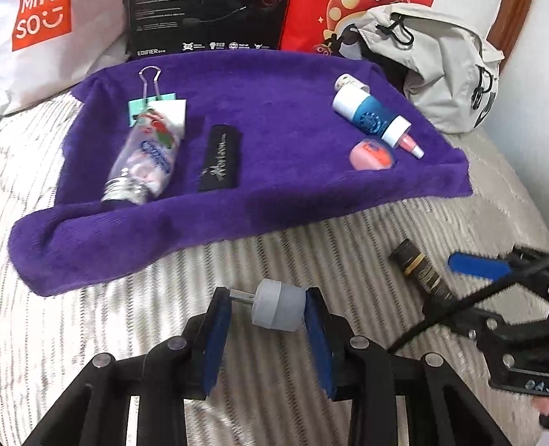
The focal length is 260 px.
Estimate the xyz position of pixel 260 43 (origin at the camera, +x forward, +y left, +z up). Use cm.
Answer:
(29.5, 1.8, 25.4)

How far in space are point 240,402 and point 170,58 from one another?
0.975 ft

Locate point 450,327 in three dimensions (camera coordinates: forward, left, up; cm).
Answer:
(12.2, -11.0, -6.4)

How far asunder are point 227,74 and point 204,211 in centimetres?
20.0

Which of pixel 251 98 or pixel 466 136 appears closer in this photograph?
pixel 251 98

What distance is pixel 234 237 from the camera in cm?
14.7

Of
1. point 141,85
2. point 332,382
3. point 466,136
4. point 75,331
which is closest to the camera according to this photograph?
point 332,382

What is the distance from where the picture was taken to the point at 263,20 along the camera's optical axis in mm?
265

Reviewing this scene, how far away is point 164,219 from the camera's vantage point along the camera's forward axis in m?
0.114

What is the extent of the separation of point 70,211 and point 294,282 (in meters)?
0.129

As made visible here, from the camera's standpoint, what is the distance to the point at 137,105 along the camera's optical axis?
17.7cm

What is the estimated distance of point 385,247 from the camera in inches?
6.63

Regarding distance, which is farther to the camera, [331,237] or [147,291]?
[331,237]

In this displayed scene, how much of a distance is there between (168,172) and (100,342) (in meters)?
0.110

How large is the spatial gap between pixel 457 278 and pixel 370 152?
0.412ft

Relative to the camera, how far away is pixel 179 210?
0.115 metres

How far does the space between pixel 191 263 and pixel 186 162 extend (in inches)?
3.00

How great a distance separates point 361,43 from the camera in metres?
0.290

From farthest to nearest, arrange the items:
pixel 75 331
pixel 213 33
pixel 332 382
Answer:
pixel 213 33 > pixel 75 331 > pixel 332 382

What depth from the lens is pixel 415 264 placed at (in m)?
0.153

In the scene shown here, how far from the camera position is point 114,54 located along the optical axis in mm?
236

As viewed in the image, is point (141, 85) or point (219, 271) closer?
point (219, 271)

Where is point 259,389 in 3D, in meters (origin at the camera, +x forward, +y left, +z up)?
(0.107, 0.007, -0.082)
